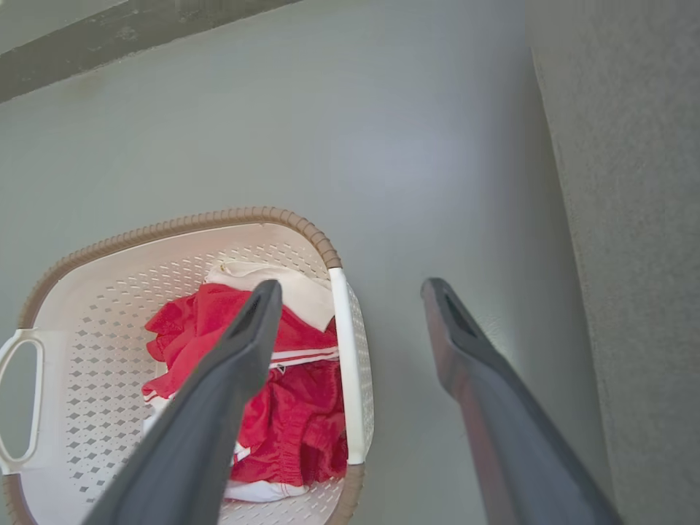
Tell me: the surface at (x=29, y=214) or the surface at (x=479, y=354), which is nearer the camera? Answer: surface at (x=479, y=354)
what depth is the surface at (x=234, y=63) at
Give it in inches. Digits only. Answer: 20.0
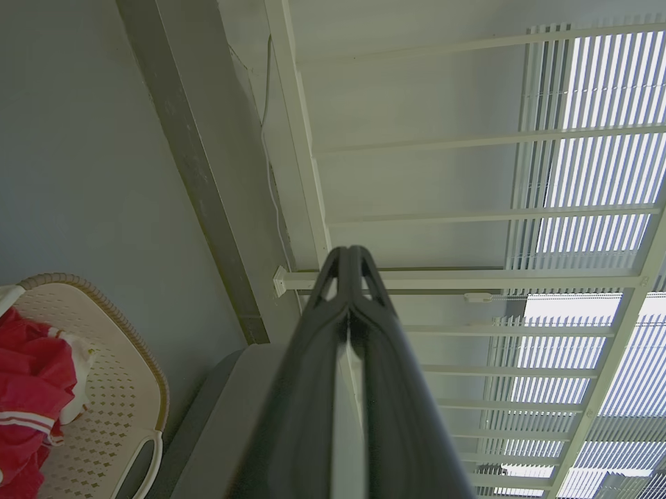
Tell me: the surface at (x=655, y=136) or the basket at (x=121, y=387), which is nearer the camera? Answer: basket at (x=121, y=387)
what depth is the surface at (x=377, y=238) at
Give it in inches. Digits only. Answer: 39.4
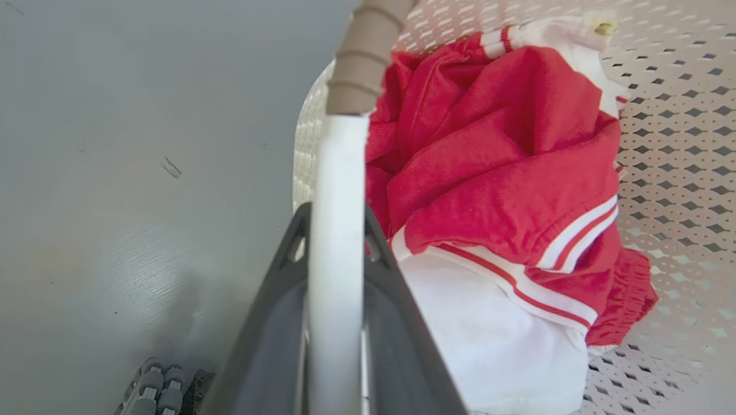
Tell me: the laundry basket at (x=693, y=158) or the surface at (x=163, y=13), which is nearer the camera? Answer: laundry basket at (x=693, y=158)
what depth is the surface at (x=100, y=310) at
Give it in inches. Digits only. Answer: 14.6
